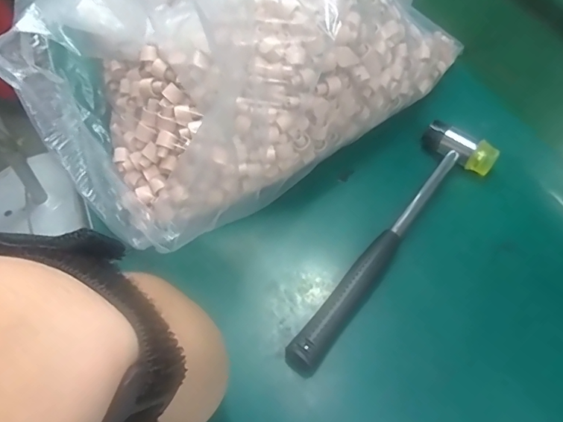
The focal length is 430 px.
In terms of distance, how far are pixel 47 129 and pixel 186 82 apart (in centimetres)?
12.3

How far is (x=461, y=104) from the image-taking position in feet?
1.645

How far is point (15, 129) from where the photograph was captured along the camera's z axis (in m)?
1.024

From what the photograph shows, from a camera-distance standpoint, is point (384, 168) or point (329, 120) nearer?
point (329, 120)

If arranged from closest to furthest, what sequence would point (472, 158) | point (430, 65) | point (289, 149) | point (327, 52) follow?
point (327, 52), point (289, 149), point (472, 158), point (430, 65)

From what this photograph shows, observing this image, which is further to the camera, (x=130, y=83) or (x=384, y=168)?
(x=384, y=168)

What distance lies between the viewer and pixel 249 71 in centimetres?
33.0

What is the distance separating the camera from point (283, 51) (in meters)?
0.331

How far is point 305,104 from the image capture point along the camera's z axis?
344 millimetres

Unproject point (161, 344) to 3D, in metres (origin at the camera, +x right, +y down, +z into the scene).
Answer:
(-0.030, 0.033, 0.108)

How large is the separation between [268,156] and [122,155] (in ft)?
0.418

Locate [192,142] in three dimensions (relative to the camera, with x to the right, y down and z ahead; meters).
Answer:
(-0.071, -0.055, 0.349)

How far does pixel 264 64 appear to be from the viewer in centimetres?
33.3

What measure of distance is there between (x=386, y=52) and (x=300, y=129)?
0.111 metres

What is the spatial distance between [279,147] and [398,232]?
0.124m

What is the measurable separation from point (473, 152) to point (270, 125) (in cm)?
19.7

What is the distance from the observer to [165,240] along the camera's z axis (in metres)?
0.335

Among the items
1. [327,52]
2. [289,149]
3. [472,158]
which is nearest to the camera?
[327,52]

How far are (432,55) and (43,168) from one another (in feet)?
4.204

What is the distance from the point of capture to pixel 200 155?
35.4cm

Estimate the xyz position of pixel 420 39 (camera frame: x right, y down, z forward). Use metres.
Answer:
(0.143, -0.176, 0.442)

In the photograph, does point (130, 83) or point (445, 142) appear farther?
point (445, 142)

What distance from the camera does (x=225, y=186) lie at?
14.51 inches
